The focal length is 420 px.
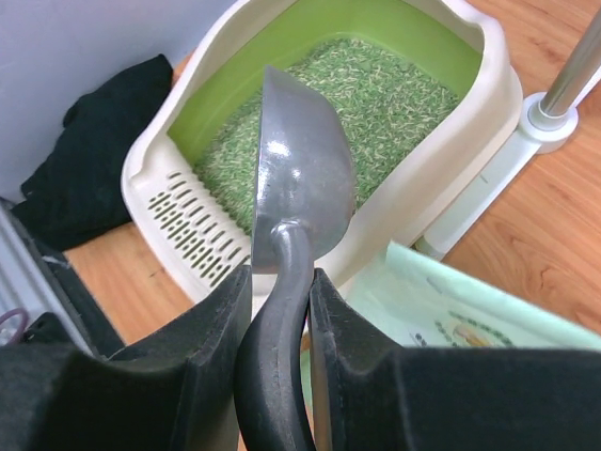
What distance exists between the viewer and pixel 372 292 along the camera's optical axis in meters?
0.267

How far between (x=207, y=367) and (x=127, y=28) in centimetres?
59.4

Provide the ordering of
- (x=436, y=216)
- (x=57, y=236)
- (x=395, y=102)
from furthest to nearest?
1. (x=57, y=236)
2. (x=395, y=102)
3. (x=436, y=216)

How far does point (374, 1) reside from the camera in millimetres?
449

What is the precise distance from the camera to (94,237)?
519mm

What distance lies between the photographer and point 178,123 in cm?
45.0

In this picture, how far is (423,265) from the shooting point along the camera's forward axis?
7.89 inches

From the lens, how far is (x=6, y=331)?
1.664 ft

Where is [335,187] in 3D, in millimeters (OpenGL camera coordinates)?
(13, 14, -156)

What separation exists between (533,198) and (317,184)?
1.153 feet

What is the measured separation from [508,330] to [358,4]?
40.0cm

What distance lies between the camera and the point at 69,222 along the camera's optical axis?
48.2 cm

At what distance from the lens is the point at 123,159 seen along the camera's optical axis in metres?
0.484

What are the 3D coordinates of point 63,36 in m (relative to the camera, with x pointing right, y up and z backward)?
(-0.290, 0.231, -0.501)

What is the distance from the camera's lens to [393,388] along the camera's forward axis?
1.46 inches

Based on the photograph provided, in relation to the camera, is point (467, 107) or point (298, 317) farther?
point (467, 107)

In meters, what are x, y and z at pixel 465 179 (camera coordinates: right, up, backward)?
(0.140, 0.039, -0.352)

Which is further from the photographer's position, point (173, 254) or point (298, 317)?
point (173, 254)

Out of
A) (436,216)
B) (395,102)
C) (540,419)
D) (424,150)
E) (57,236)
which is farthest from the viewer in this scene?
(57,236)

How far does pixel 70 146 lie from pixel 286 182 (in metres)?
0.474

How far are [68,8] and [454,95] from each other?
45.7cm

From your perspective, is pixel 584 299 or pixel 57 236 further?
pixel 57 236

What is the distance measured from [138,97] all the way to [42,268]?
25.4 cm
